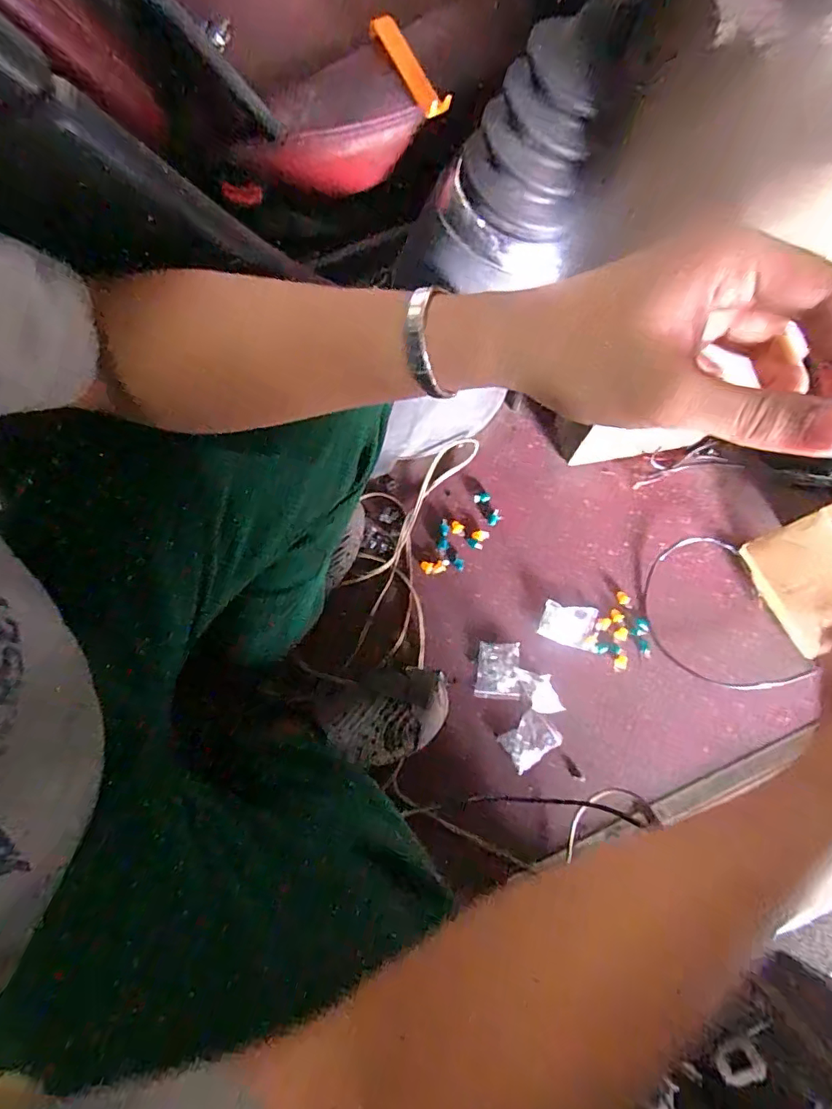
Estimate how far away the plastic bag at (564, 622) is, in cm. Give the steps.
Edges: (539, 621), (594, 630)
Real size ≈ 7.9 cm
Size in the image = √((594 − 539)² + (630 − 621)²) = 56 px
Focal length ≈ 520 px
Distance from the camera = focal length × real size / size in the image = 520 × 7.9 / 56 = 73.4 cm
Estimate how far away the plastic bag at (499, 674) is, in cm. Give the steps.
Edges: (496, 643), (496, 699)
Real size ≈ 7.7 cm
Size in the image = 699 − 643 = 56 px
Distance from the camera = focal length × real size / size in the image = 520 × 7.7 / 56 = 71.5 cm
